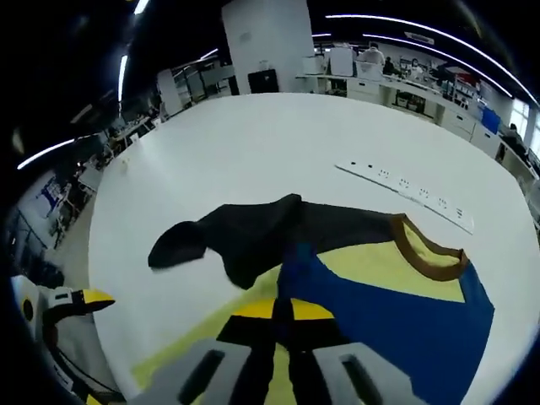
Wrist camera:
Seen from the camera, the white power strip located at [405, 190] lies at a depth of 0.25 meters.
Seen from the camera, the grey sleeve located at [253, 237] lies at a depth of 0.21 meters.
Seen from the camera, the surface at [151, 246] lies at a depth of 0.26 meters.
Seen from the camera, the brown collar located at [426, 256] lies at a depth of 0.17 meters.
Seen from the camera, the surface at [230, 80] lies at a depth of 2.53 meters.
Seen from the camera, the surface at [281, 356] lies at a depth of 0.13 meters.
